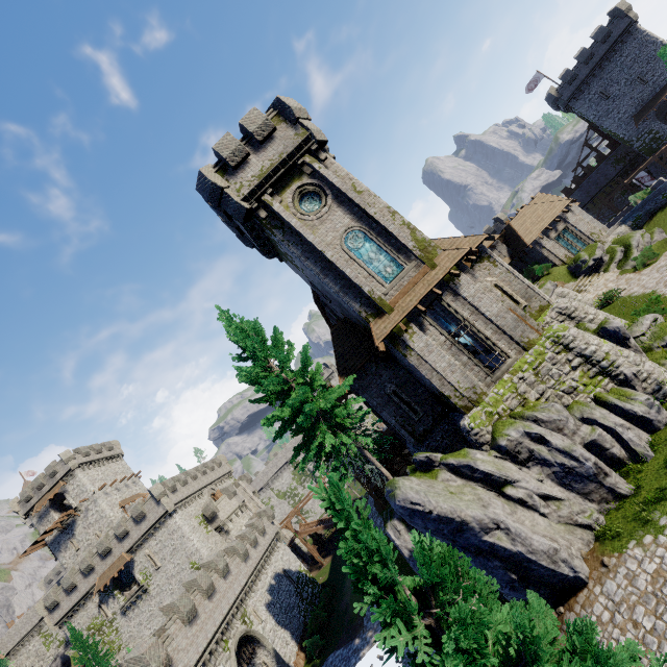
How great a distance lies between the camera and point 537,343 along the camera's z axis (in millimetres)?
16688

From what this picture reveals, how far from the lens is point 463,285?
17531 mm

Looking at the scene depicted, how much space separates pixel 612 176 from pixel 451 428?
5722cm

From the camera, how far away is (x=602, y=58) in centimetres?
4600

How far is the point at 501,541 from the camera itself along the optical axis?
1249cm

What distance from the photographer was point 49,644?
54.4 metres

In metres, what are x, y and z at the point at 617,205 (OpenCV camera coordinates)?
(44.95, -20.21, 52.78)

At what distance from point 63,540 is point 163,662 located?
43054 millimetres

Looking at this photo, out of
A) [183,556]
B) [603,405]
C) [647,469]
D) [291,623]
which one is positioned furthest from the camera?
[183,556]

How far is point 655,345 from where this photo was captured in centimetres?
1644

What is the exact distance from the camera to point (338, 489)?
626cm

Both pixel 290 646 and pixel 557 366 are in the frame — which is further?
pixel 290 646

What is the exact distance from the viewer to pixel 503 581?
1291 centimetres

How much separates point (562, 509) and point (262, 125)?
78.5 ft

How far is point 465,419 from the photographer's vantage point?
16578 millimetres

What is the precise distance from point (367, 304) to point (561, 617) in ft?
48.4

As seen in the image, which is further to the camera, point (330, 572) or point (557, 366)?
point (330, 572)

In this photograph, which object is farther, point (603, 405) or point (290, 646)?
point (290, 646)

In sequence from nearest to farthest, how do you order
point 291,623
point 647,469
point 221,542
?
point 647,469 → point 291,623 → point 221,542

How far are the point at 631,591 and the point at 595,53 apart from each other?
6477 centimetres

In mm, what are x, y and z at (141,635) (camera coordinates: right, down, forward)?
(-23729, 37234, 41156)

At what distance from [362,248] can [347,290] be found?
8.29 feet

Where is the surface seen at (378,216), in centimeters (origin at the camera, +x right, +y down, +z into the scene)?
(249, -644, 1833)
